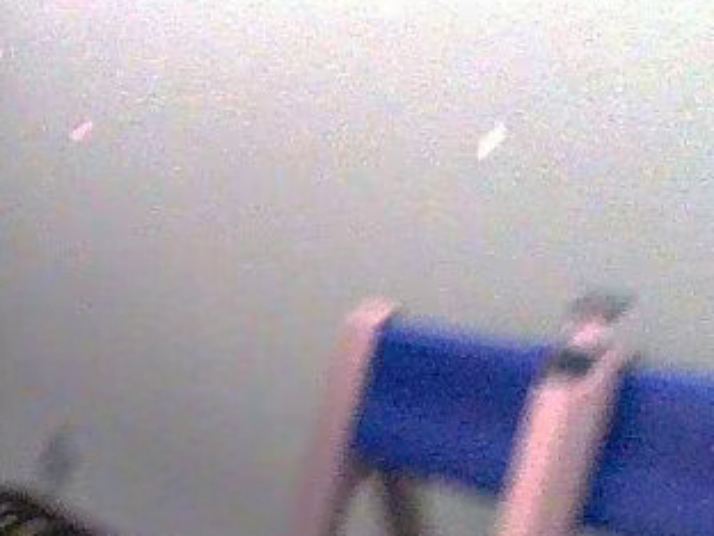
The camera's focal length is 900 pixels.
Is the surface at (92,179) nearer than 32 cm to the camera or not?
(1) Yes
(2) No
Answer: 2
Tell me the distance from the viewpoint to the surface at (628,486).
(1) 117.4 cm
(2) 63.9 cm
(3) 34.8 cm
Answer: 3
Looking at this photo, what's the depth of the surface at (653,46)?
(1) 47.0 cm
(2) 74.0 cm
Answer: 1
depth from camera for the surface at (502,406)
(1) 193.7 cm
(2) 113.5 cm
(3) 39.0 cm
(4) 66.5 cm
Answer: 3
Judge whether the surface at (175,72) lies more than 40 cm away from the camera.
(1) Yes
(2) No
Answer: 1
